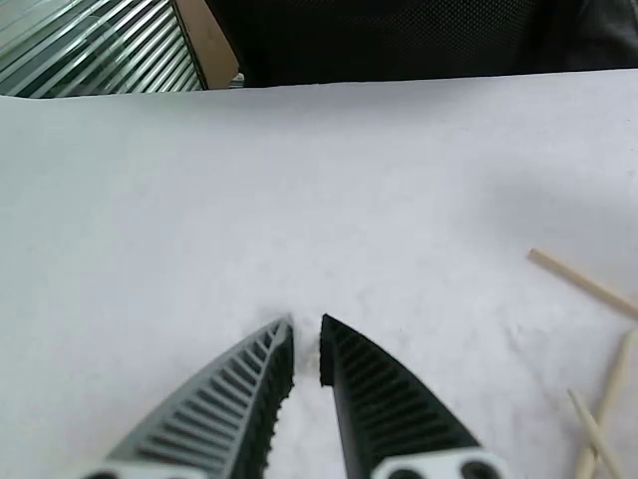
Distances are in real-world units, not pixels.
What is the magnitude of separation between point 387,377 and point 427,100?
35.4cm

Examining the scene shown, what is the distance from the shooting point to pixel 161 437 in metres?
0.08

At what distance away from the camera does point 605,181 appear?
11.85 inches

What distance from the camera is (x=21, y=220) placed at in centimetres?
35.3

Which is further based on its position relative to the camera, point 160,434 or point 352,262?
point 352,262

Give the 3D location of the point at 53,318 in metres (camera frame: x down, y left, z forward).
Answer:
(0.048, 0.163, 0.276)

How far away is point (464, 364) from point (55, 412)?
20.8 cm

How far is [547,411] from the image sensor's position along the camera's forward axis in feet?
0.66

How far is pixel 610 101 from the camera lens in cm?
37.0

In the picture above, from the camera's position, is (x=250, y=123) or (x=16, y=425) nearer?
(x=16, y=425)

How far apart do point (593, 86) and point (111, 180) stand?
42.0 cm

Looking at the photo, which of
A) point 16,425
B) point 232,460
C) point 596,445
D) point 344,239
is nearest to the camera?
point 232,460

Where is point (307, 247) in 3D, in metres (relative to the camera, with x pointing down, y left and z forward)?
(0.005, 0.008, 0.291)

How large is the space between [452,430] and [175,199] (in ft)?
1.00

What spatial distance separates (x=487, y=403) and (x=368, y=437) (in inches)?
5.68

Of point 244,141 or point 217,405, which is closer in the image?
point 217,405

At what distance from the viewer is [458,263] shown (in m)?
0.27

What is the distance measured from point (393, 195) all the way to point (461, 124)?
105 millimetres

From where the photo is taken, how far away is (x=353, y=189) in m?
0.33

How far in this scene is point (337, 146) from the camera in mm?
373

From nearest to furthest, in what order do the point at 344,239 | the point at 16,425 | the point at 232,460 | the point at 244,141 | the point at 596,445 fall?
the point at 232,460, the point at 596,445, the point at 16,425, the point at 344,239, the point at 244,141

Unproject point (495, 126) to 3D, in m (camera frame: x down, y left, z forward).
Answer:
(-0.092, -0.141, 0.364)

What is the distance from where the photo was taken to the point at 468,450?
75 mm
